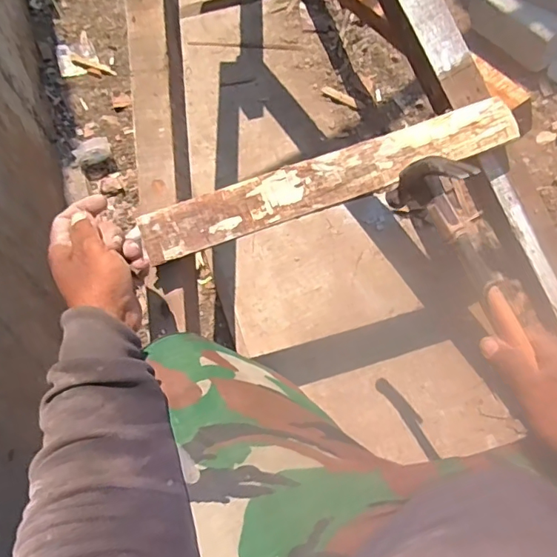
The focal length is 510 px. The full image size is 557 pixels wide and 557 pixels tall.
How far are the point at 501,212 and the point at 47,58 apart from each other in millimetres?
1123

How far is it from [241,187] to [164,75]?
0.556ft

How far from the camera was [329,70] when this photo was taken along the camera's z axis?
45.55 inches

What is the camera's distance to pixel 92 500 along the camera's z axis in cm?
35.9

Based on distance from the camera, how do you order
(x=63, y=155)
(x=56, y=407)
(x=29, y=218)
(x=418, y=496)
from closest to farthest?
(x=56, y=407), (x=418, y=496), (x=29, y=218), (x=63, y=155)

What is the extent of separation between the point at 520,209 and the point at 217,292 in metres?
0.548

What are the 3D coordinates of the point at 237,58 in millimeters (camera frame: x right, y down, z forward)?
(-95, -512, 1182)

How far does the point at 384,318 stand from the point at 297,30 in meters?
0.740

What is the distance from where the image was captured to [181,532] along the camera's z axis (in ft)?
1.272

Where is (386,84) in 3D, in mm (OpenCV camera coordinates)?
(238, -428, 1124)

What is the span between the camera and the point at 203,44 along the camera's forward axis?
119.5 cm

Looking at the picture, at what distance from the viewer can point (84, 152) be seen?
1086 millimetres

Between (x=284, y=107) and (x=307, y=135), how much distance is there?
0.092m

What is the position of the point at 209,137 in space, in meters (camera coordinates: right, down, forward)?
(-0.148, -0.301, 1.087)

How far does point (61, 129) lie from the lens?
3.765 ft

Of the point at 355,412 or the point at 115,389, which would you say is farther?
the point at 355,412

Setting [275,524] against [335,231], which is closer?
[275,524]

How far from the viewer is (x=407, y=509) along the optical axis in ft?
1.425

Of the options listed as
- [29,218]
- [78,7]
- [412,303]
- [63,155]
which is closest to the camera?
[29,218]

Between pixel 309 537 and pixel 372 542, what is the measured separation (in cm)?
5.1

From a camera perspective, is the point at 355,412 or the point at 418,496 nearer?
the point at 418,496

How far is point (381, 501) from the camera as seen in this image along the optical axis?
17.39 inches

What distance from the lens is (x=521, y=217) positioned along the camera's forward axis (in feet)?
2.055
